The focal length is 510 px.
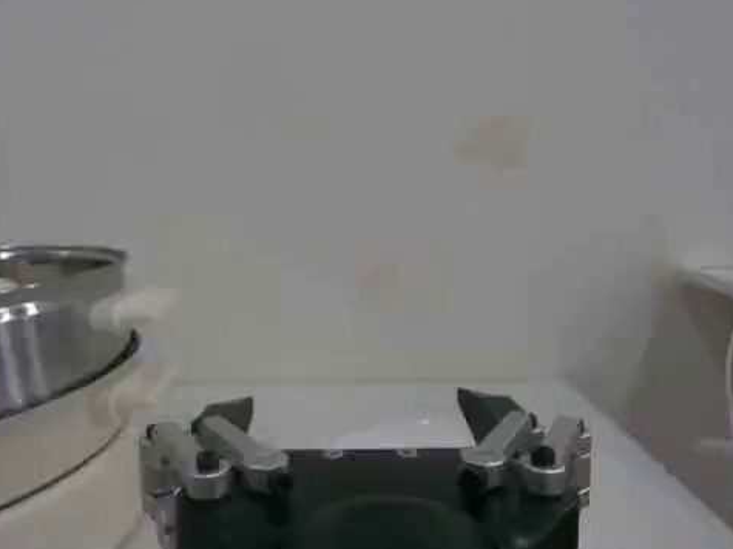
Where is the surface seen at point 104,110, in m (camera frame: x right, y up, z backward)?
(-0.332, 0.208, -0.616)

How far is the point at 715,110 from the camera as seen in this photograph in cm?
66.5

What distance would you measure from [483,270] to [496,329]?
8.5 centimetres

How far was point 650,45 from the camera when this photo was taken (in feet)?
2.110

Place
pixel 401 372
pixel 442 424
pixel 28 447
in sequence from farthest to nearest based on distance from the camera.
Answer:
pixel 401 372
pixel 442 424
pixel 28 447

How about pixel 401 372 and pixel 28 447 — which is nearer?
pixel 28 447

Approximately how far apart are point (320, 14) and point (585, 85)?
0.341 metres

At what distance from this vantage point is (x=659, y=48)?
64.5 centimetres

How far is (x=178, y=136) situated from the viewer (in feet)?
2.059

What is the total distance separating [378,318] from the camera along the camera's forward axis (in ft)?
2.259

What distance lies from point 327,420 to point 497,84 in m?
0.461

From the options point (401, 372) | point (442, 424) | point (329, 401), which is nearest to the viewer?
point (442, 424)

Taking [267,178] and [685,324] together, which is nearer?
[267,178]

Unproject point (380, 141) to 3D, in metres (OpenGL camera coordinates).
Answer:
(0.016, 0.169, -0.645)

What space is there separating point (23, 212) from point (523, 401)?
2.276 ft

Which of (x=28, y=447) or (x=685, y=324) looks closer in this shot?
(x=28, y=447)

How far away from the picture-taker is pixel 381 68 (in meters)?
0.629

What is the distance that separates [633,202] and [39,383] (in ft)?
2.266

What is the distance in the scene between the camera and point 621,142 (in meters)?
0.664

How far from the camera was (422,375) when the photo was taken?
2.314 feet

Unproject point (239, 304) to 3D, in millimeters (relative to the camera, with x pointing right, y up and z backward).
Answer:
(-172, -41, -673)

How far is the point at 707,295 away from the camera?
2.332 feet

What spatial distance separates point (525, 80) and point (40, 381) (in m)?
0.610
